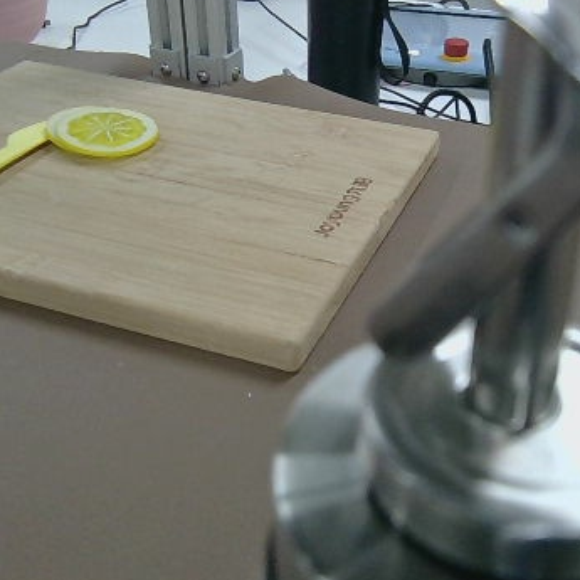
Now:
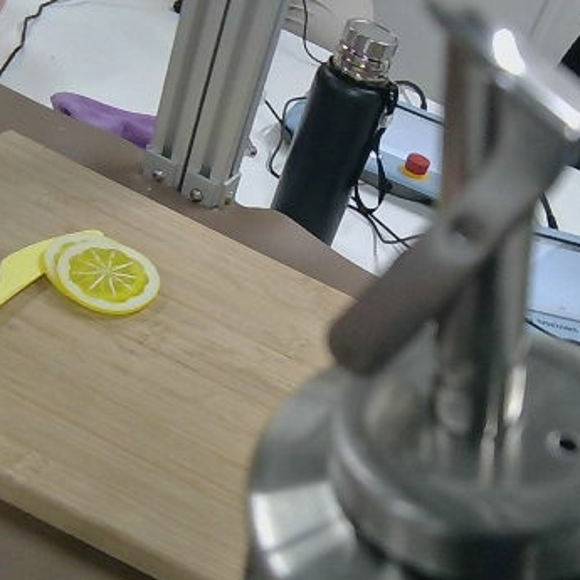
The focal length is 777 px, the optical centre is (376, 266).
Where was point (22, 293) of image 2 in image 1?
[29, 156]
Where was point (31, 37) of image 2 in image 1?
[81, 41]
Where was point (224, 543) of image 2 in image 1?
[215, 293]
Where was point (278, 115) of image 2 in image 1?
hidden
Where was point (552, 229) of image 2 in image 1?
out of view
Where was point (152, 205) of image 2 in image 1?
[156, 87]
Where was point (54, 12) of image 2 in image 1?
[101, 20]
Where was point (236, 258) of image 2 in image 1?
[238, 107]
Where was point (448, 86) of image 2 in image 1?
moved
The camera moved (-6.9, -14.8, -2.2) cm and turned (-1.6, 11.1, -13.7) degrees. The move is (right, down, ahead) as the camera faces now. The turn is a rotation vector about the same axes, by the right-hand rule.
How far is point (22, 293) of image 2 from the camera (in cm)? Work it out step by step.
Match in image 1: (29, 156)
Lens distortion: small
Without the rotation = (29, 156) rotated by (1.6, -11.1, 13.7) degrees = (-128, 12)
Parallax in y = 12 − 293 = -281 px
Pixels from centre = 12 − 266 = -254 px
Depth = (focal length × move down − pixels from centre × move ahead) / parallax = (777 × (-14.8) − (-254) × (-2.2)) / (-281) = (-11499.6 − 558.8) / (-281) = -12058.4 / (-281) = 42.9 cm
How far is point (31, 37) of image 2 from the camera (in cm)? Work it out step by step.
Match in image 1: (81, 41)
Lens distortion: small
Without the rotation = (81, 41) rotated by (1.6, -11.1, 13.7) degrees = (-36, -94)
Parallax in y = -94 − 37 = -131 px
Pixels from centre = -94 − 266 = -360 px
Depth = (focal length × move down − pixels from centre × move ahead) / parallax = (777 × (-14.8) − (-360) × (-2.2)) / (-131) = (-11499.6 − 792) / (-131) = -12291.6 / (-131) = 93.8 cm
